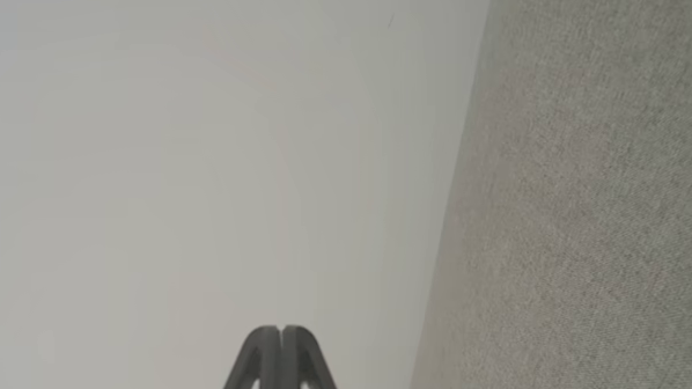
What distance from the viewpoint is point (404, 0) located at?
0.558 m

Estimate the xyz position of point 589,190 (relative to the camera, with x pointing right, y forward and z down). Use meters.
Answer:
(0.089, 0.224, -0.001)

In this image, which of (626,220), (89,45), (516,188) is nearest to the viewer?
(626,220)

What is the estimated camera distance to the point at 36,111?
1.695ft

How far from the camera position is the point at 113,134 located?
1.784 feet

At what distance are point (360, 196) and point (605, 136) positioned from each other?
407 millimetres

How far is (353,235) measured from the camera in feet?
2.063

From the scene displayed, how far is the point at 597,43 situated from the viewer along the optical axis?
0.227 metres

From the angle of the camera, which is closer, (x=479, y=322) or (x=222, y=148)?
(x=479, y=322)

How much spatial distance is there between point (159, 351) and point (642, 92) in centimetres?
56.1

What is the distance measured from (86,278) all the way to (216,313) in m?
0.152

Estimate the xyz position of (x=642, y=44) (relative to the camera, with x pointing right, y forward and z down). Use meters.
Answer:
(0.095, 0.200, -0.048)

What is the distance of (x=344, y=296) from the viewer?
2.091 ft

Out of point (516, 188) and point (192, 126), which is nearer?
point (516, 188)

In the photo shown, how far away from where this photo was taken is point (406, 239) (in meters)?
0.656

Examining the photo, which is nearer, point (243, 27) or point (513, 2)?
point (513, 2)

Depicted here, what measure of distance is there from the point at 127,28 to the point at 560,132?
1.343 ft

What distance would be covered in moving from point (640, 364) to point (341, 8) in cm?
43.8

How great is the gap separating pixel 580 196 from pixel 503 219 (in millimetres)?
72

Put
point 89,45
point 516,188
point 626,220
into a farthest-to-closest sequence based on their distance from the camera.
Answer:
1. point 89,45
2. point 516,188
3. point 626,220

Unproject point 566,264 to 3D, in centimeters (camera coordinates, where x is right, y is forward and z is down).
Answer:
(8.6, 23.6, 2.8)

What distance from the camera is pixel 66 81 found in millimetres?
515

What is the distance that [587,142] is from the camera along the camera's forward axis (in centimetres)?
22.9
